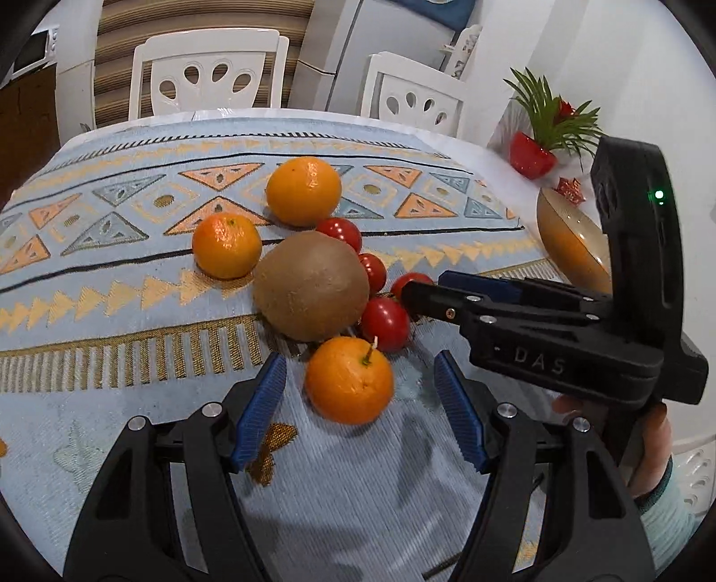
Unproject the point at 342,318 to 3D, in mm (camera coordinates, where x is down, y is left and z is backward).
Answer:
(15, 7, -131)

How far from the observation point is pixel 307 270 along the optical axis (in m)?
0.124

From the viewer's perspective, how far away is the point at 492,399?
3.22 inches

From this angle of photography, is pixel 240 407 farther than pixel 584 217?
No

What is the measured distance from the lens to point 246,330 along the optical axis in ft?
0.468

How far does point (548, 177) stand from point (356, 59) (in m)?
0.854

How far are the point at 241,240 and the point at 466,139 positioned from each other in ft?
2.989

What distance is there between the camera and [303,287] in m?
0.122

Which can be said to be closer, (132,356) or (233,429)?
(233,429)

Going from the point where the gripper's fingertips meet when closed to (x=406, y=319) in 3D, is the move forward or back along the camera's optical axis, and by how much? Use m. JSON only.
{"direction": "forward", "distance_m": 0.023}

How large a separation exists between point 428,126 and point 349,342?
0.780 meters

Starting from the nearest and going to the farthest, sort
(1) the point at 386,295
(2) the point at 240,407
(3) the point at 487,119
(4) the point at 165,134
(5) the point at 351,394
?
(2) the point at 240,407 < (5) the point at 351,394 < (1) the point at 386,295 < (4) the point at 165,134 < (3) the point at 487,119

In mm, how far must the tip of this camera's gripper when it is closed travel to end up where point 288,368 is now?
37

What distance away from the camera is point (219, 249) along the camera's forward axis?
0.141 metres

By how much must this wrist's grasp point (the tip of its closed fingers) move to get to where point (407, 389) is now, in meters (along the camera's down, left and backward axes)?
(0.024, -0.029, -0.017)

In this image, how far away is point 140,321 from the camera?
0.121 m

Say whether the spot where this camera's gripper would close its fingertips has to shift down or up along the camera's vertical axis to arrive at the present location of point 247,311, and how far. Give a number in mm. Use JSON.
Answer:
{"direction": "up", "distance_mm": 20}

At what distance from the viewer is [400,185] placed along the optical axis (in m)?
0.296

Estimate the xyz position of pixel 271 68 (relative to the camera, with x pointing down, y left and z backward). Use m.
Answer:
(-0.514, 0.203, -0.477)

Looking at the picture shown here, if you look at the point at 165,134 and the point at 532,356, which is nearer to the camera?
the point at 532,356

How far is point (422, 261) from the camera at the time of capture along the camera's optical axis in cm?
22.5

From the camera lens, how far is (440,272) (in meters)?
0.223

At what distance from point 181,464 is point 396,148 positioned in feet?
1.412

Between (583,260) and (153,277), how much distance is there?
0.423 meters

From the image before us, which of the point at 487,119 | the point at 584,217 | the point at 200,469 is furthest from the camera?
the point at 487,119

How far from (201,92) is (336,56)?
25.96 inches

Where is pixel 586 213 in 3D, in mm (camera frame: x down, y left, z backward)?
(-232, -724, -629)
